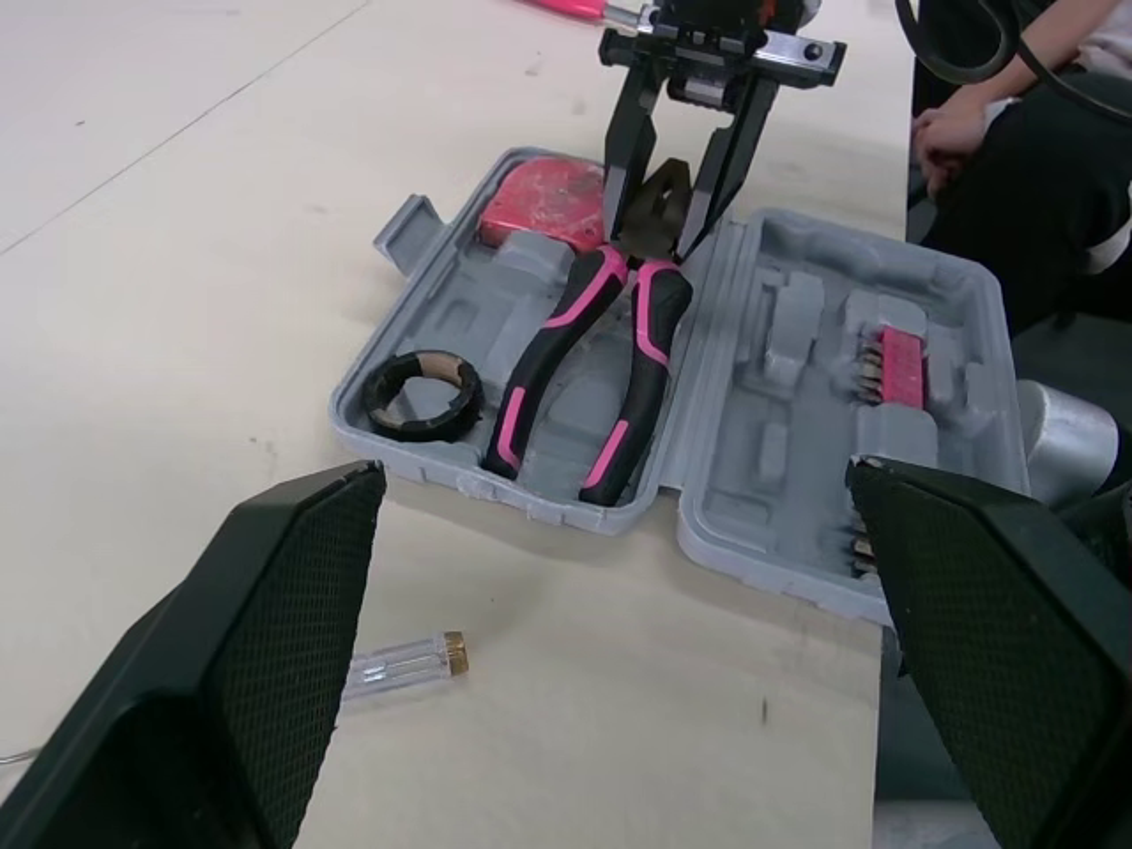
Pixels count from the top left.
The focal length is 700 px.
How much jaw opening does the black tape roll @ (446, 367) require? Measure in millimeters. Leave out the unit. 43
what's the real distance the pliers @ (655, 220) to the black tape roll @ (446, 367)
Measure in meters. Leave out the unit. 0.104
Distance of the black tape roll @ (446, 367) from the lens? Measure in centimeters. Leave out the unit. 26.8
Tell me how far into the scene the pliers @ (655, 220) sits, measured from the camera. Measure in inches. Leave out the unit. 11.2
